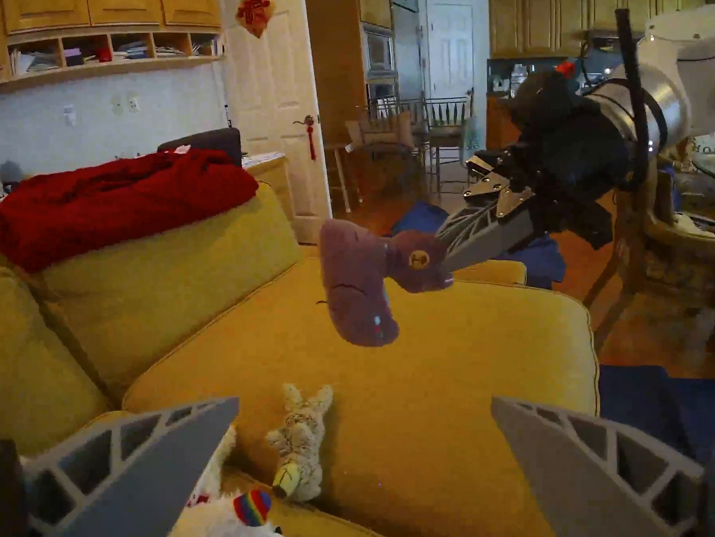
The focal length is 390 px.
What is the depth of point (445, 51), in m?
4.534
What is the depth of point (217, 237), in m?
0.829
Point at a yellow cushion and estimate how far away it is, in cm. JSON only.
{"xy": [418, 464], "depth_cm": 43.6}
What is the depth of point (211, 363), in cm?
62.4
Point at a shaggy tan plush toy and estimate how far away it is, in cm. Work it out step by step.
Location: (297, 439)
Edge pixels: (288, 497), (302, 395)
Apparent size = √((302 − 288)² + (497 − 395)²) = 103 px
Physical size ≈ 12.4 cm
Distance from the camera = focal length × physical size / apparent size = 390 × 12.4 / 103 = 47.0 cm
